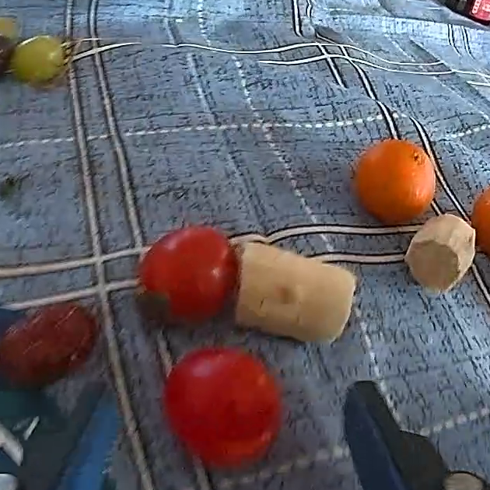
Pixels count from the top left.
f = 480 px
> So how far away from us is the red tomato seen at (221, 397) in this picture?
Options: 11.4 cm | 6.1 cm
11.4 cm
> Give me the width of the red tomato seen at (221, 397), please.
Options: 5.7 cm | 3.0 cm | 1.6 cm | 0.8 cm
3.0 cm
